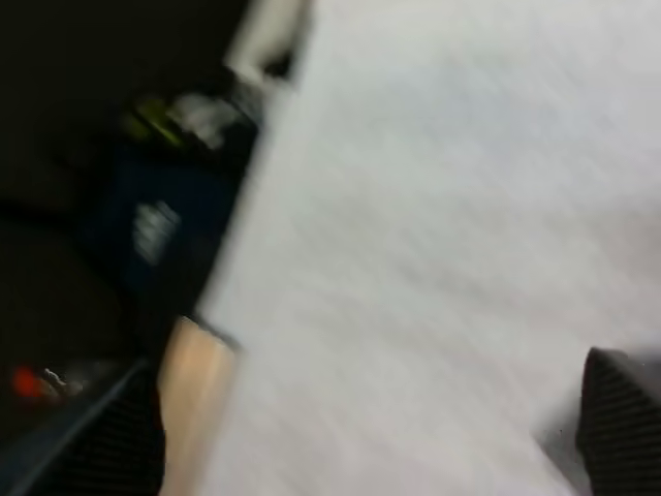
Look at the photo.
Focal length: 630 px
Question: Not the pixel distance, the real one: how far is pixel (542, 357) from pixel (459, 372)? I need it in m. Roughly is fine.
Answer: 0.05

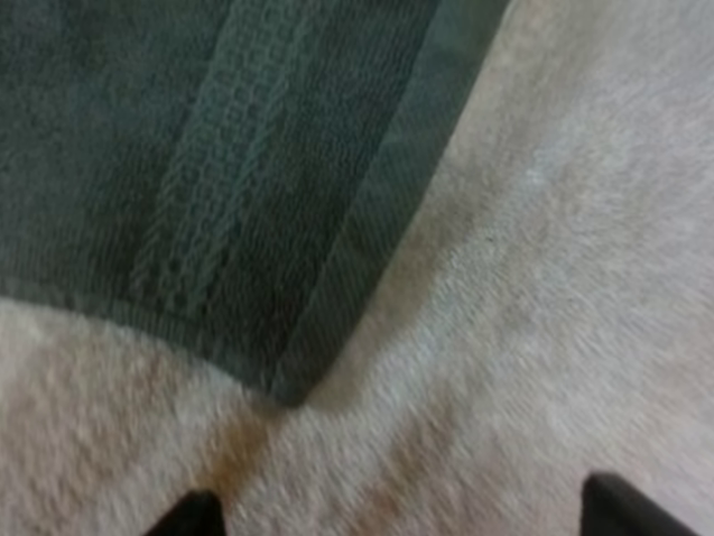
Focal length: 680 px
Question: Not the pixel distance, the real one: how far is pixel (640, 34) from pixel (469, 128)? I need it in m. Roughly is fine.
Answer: 0.06

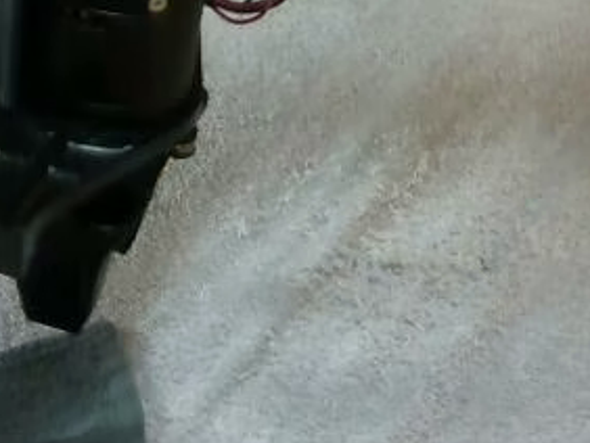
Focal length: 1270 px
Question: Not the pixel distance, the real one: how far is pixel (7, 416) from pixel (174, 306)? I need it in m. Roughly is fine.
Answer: 0.07

